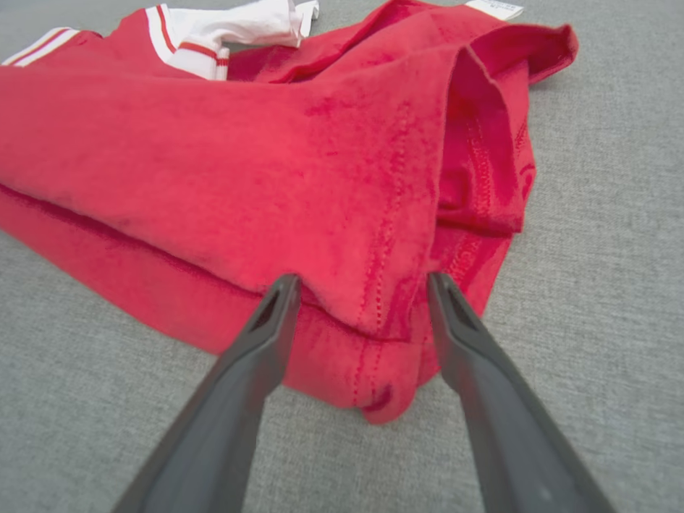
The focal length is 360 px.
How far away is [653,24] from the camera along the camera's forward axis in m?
0.22

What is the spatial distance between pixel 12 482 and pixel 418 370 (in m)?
0.16

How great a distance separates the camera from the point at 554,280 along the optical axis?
130 millimetres

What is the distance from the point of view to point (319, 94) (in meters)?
0.14

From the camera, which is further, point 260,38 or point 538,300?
point 260,38

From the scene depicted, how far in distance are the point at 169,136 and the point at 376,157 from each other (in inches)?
3.62

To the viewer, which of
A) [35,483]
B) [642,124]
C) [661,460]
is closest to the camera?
[661,460]

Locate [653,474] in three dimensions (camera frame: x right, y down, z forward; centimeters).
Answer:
(9.1, 6.4, 9.8)

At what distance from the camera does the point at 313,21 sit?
261 mm

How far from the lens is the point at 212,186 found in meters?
0.14

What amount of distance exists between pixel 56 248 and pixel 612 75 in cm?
29.8

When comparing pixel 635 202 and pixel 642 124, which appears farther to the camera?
pixel 642 124

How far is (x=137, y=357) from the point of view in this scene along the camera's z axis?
0.14 meters

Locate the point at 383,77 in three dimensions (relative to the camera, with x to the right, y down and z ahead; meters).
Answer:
(0.014, -0.058, 0.115)

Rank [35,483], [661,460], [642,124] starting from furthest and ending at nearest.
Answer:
[642,124], [35,483], [661,460]

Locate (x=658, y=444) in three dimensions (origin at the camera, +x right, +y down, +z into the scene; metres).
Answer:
(0.095, 0.056, 0.101)

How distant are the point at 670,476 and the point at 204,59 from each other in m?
0.26

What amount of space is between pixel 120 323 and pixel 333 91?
4.98 inches

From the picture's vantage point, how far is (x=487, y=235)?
0.14 metres

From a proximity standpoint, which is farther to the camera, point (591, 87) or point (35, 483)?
point (591, 87)

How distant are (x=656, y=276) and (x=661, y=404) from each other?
4.6 cm

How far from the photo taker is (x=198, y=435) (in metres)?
0.06

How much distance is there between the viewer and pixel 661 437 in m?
0.10
